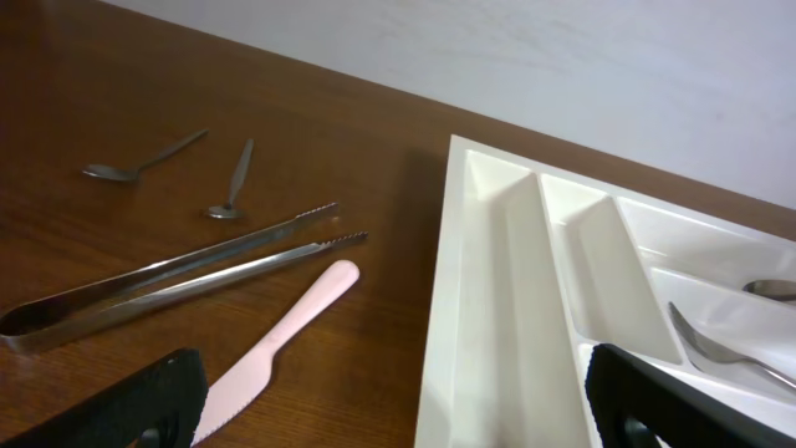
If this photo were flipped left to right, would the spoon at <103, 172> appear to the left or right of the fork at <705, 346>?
right
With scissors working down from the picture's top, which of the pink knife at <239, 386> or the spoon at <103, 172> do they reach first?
the spoon
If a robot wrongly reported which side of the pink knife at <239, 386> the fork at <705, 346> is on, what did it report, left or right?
left
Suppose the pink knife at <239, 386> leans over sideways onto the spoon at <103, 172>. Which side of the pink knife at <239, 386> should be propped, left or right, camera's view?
left
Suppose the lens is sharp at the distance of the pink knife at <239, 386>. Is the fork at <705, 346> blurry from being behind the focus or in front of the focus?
behind the focus
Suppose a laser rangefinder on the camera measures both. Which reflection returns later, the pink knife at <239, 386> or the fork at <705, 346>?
the fork
